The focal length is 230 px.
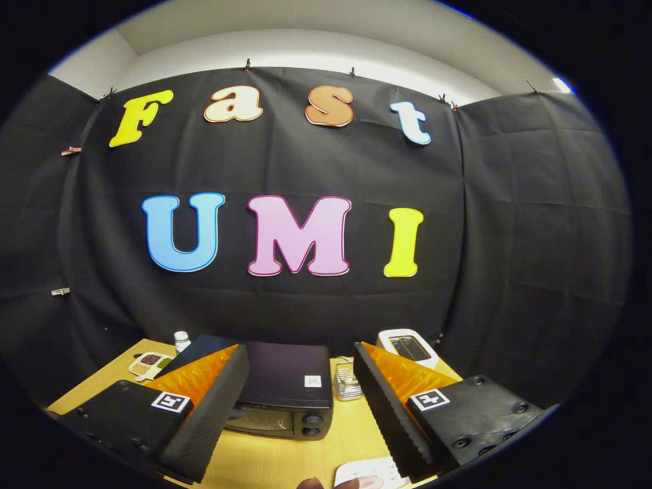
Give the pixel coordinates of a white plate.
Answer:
(364,469)

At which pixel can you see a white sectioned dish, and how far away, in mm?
(149, 365), 478 mm

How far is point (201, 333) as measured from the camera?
0.752m

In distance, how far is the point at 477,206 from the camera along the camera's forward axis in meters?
0.923

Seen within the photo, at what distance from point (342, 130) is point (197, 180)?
0.598 m

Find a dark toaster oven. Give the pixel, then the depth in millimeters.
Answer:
(284, 381), 345 millimeters

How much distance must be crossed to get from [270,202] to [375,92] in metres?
0.798

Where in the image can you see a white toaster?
(408, 347)

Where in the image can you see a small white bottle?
[183,338]

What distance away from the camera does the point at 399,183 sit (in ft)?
2.877

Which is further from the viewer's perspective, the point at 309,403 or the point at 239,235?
the point at 239,235

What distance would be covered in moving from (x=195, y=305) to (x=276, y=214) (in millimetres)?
508

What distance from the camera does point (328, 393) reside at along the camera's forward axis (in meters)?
0.315

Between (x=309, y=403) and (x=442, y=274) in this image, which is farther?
(x=442, y=274)

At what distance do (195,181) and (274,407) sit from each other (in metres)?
0.813

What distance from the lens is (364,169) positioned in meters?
0.841

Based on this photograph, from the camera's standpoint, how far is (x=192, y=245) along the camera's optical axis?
0.723 meters

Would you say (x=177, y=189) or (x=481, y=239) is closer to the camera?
(x=177, y=189)

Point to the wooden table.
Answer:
(277, 458)

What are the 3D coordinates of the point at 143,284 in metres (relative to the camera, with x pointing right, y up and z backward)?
(-0.712, -0.178, -0.678)

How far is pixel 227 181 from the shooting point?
28.87 inches

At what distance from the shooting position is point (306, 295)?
2.699 feet

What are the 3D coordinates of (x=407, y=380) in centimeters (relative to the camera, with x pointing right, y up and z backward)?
(4.2, -7.6, -9.0)
